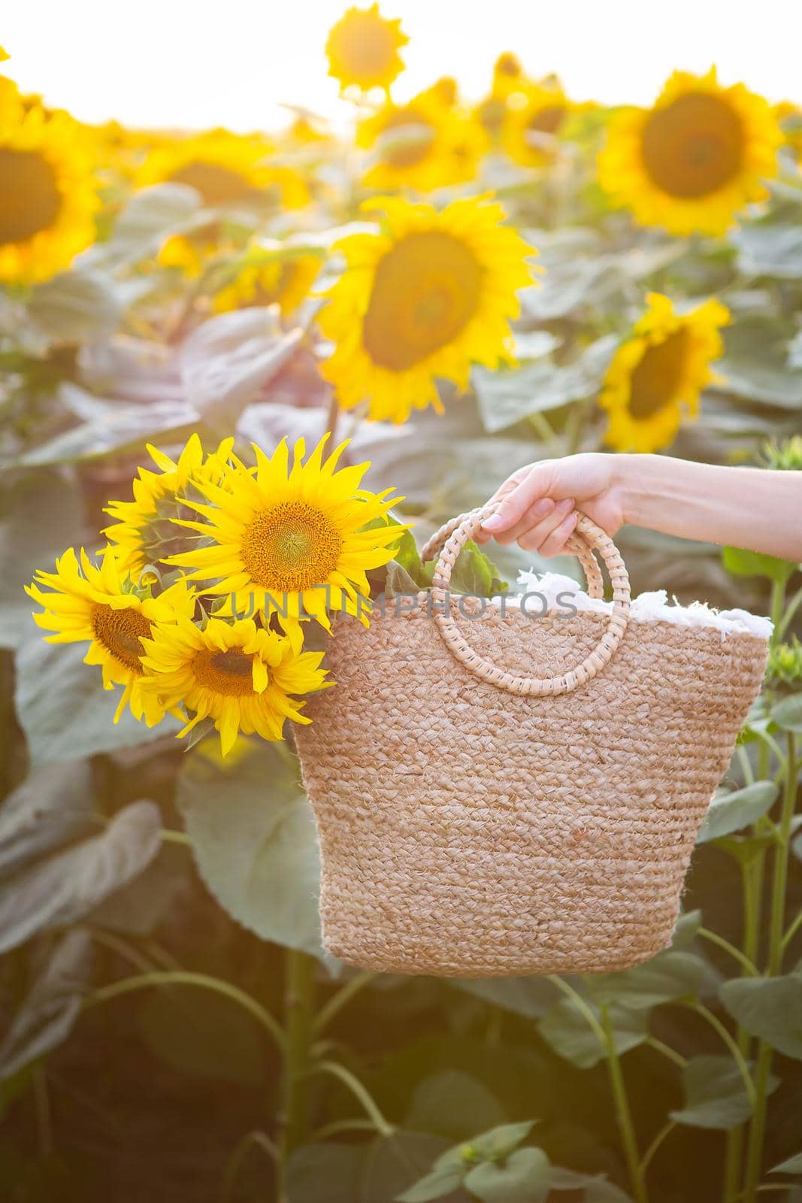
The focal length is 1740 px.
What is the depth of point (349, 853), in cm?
139.7
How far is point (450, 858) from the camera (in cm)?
136.8
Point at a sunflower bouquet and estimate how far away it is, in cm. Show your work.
Pixel: (230, 583)
Opposite edges: (49, 640), (399, 499)
Size in the image = sqrt((399 - 49)^2 + (640 - 499)^2) = 377 px
True size ≈ 28.3 cm
Distance from the camera = focal length * true size / size in the image = 1740 * 28.3 / 377 = 130.6 cm
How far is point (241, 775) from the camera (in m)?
2.01
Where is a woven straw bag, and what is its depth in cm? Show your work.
Pixel: (517, 775)
Opposite edges: (322, 898), (752, 634)
Size in the image = sqrt((752 - 322)^2 + (898 - 634)^2) = 505 px
True size ≈ 39.7 cm
Distance from the camera = focal length * true size / size in the image = 1740 * 39.7 / 505 = 136.8 cm
